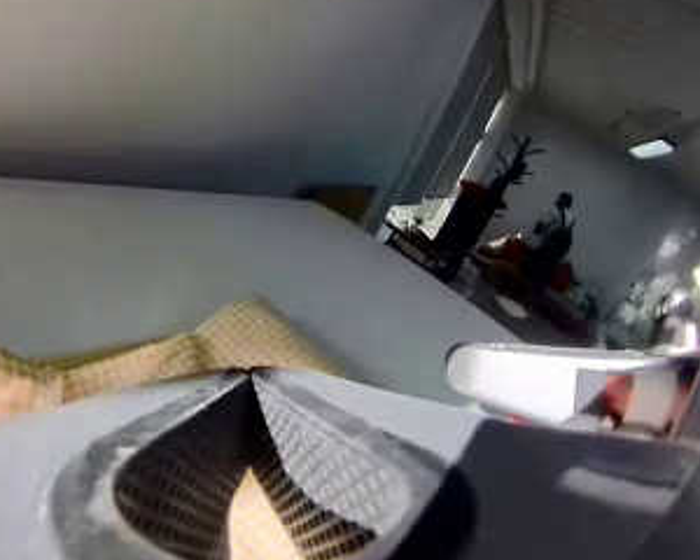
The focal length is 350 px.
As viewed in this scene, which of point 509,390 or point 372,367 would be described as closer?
point 509,390

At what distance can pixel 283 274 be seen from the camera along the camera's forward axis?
1.414 feet

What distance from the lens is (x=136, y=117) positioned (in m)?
0.417

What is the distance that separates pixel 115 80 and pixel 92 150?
0.111m

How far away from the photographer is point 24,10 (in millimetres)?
199

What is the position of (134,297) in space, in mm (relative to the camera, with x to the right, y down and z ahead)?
(-180, 22, 265)

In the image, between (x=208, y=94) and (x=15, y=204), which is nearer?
(x=15, y=204)

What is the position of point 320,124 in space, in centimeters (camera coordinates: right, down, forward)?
(-6.4, -40.3, 86.3)

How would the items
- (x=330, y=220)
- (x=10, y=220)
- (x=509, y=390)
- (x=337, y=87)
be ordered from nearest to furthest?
(x=509, y=390)
(x=10, y=220)
(x=330, y=220)
(x=337, y=87)

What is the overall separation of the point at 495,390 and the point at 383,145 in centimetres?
129.1

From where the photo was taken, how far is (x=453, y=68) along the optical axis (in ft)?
4.849

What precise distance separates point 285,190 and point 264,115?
27.8 centimetres

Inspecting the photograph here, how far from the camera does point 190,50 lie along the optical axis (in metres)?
0.418

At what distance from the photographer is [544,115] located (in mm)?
4443

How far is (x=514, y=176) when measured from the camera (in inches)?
128.08

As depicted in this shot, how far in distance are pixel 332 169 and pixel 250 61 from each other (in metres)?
0.559

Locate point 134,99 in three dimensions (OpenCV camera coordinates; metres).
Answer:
(-0.304, -0.257, 0.395)

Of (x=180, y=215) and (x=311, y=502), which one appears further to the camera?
(x=180, y=215)

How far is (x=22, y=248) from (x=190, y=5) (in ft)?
1.352

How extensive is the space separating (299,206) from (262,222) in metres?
0.164

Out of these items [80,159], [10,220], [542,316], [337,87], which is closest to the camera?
[10,220]

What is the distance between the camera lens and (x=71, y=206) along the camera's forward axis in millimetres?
296

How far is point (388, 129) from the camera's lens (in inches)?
50.19
